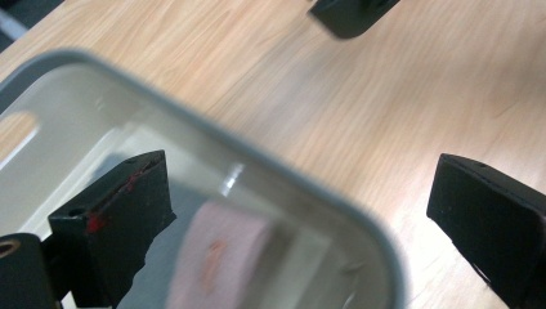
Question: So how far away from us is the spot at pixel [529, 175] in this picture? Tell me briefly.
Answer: I'd estimate 220 millimetres.

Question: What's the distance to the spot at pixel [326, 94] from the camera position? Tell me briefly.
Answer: It's roughly 262 millimetres from the lens.

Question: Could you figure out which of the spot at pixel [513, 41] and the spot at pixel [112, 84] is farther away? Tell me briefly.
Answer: Farther: the spot at pixel [513, 41]

